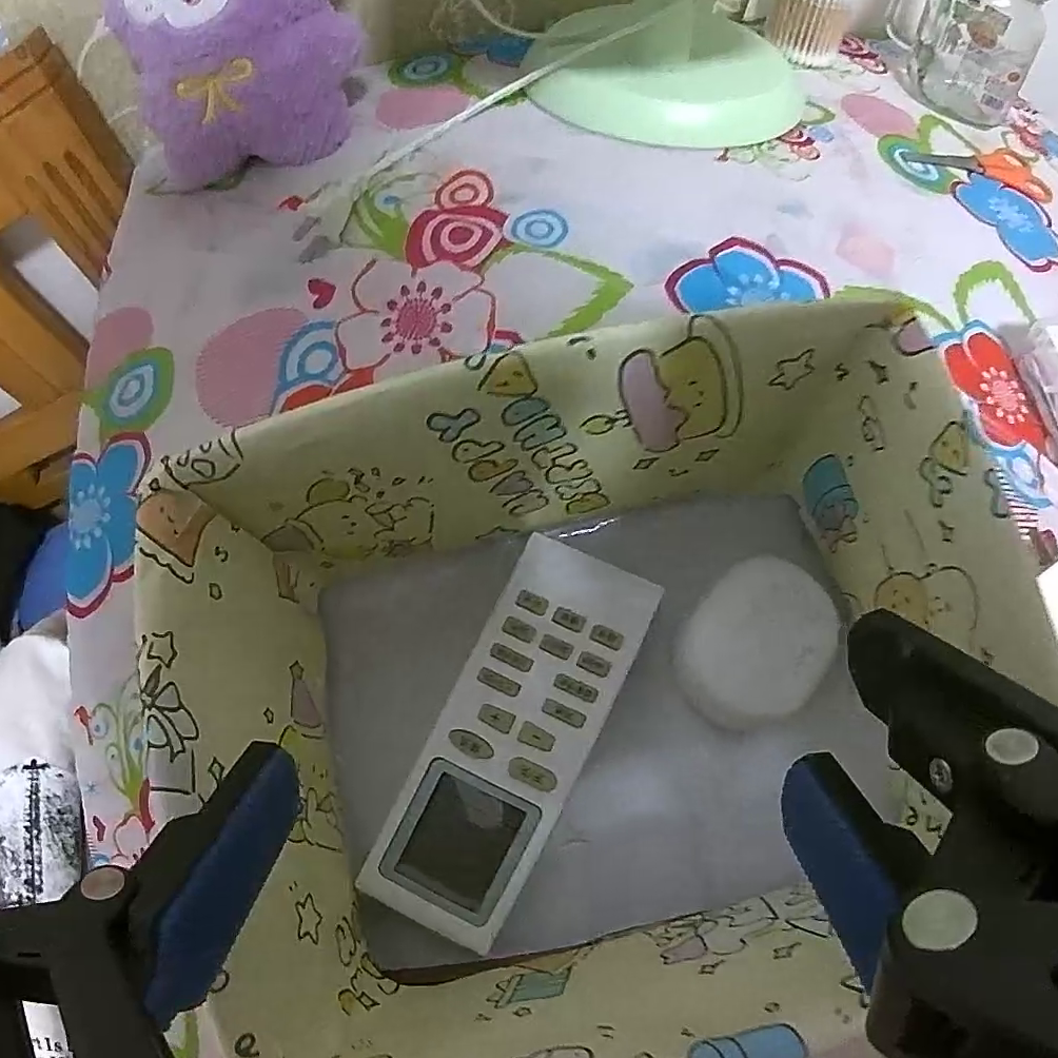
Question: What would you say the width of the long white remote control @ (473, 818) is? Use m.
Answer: 0.042 m.

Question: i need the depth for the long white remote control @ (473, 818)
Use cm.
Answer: 17.2 cm.

